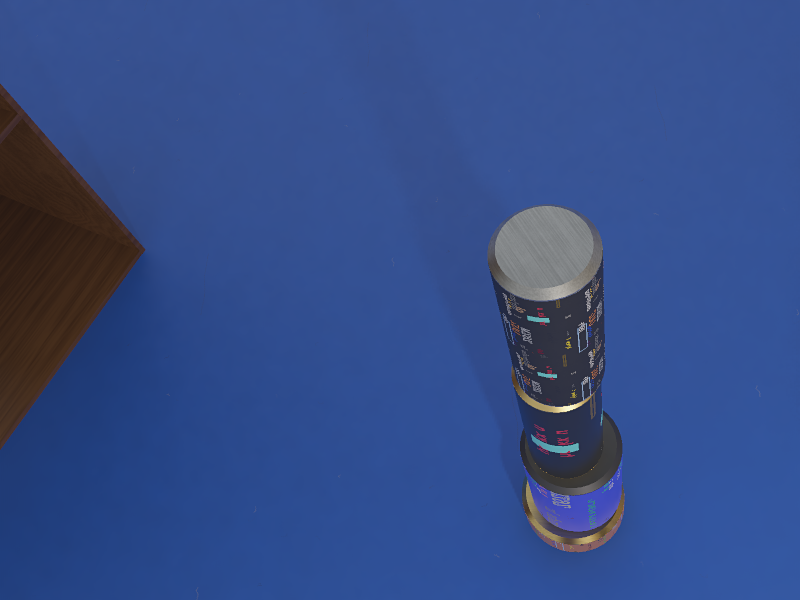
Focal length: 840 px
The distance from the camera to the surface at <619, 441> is sixty-one centimetres.
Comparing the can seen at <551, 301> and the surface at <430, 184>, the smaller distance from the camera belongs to the can seen at <551, 301>.
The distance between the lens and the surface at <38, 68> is one hundred twenty centimetres.
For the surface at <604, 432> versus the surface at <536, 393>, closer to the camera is the surface at <536, 393>.
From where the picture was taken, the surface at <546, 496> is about sixty-three centimetres away.
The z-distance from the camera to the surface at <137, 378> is ninety centimetres.
